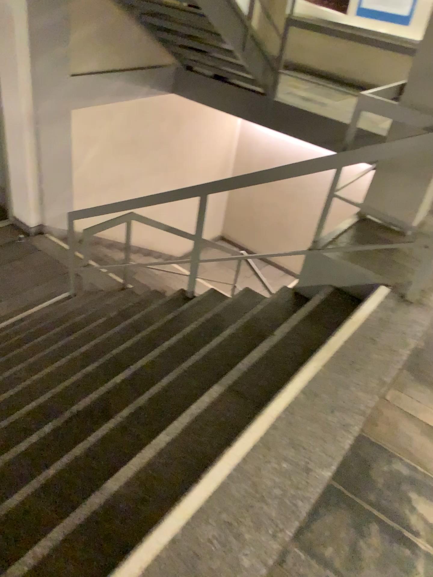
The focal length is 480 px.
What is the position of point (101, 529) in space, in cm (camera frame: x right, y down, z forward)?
(-37, 80, 154)

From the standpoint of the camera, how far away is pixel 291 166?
2.86m

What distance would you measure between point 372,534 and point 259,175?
6.71 ft

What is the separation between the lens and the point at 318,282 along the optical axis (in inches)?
114

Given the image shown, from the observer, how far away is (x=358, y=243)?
10.2ft

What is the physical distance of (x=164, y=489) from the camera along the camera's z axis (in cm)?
168

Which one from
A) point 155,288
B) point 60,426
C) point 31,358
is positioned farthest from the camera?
point 155,288

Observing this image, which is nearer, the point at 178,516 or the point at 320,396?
the point at 178,516

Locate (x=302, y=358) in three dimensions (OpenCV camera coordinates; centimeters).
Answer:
(41, 36, 228)

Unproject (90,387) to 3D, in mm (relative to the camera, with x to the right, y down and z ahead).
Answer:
(-676, 568, 2564)

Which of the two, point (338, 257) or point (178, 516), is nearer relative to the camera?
point (178, 516)

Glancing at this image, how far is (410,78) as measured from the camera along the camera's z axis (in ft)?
9.63

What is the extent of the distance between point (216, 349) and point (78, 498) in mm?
1070

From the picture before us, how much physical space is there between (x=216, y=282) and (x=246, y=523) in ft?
8.14

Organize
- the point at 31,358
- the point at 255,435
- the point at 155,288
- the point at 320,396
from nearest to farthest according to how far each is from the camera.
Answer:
the point at 255,435 < the point at 320,396 < the point at 31,358 < the point at 155,288

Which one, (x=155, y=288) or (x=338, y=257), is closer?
(x=338, y=257)

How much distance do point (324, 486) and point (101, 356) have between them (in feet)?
5.59

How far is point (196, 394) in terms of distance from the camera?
224 centimetres

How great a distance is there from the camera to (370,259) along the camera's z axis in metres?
2.98

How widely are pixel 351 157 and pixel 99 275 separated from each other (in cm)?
300

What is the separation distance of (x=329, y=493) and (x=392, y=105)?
6.43 ft

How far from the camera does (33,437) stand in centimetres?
217

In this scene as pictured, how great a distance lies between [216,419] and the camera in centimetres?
196
